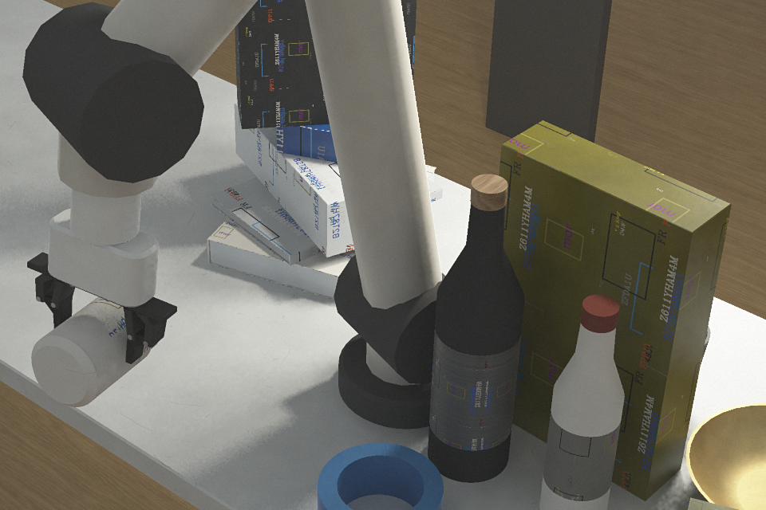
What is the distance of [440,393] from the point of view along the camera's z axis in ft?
4.365

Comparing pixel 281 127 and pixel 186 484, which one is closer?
pixel 186 484

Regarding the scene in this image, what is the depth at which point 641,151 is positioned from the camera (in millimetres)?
3392

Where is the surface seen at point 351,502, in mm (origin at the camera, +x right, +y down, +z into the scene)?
(-28, 223, 1348)

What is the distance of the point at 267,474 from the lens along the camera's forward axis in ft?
4.509

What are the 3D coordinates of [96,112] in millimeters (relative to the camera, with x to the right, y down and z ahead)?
(-202, -101, 1057)

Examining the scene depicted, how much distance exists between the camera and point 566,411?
49.27 inches

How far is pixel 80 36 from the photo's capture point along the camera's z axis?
3.584ft

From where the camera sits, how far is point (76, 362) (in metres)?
1.180

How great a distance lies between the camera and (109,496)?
8.053ft

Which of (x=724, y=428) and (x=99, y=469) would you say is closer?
(x=724, y=428)

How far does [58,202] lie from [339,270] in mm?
371

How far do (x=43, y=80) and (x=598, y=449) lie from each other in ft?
1.795

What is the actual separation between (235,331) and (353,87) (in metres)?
0.418

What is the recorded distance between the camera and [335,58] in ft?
3.925

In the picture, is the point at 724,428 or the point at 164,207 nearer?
the point at 724,428

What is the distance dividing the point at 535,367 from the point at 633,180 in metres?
0.224
